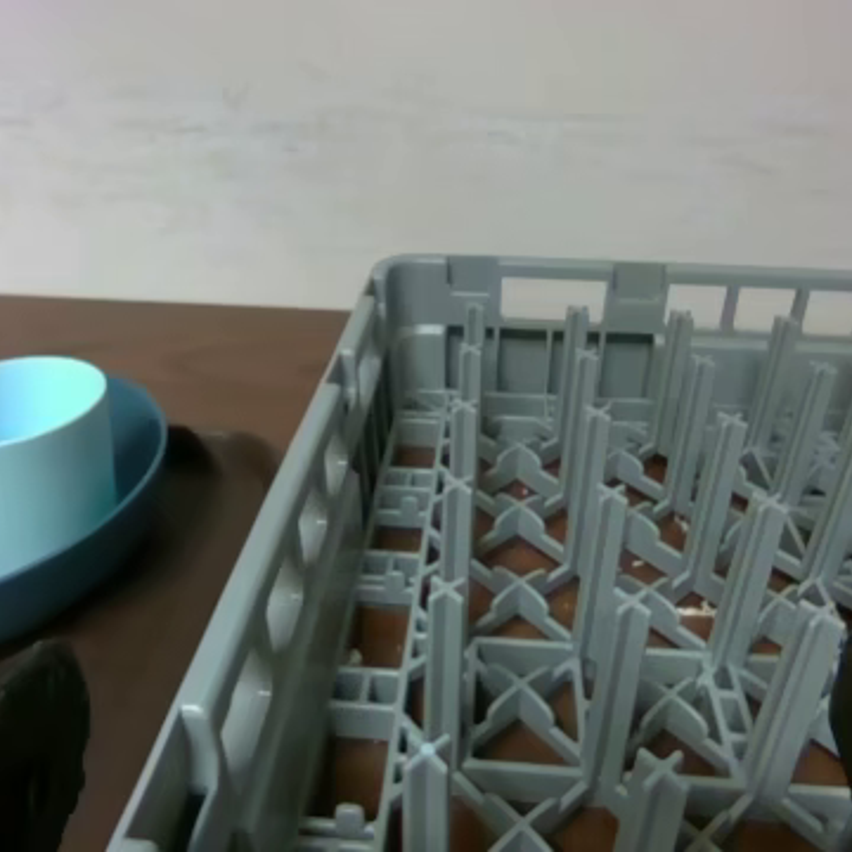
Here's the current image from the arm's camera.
Input: Determine whether the light blue cup is within 60 cm of the end-effector fingertips. True or false?
Output: true
Input: how much further does the gripper need to advance to be level with the pegged grey rack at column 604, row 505
Output: 15.7 cm
Input: What direction, left or right, puts the gripper in line with the pegged grey rack?
Output: right
